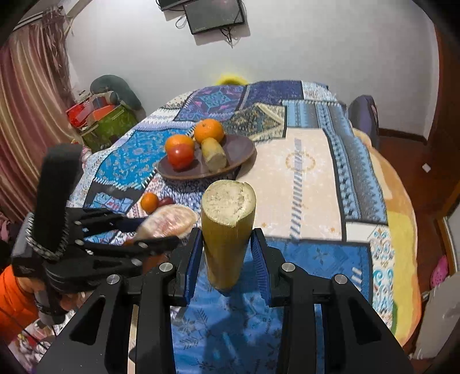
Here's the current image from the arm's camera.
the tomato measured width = 48 mm
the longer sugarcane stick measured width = 30 mm
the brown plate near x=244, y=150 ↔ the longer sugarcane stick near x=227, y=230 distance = 251 mm
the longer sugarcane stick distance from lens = 98 mm
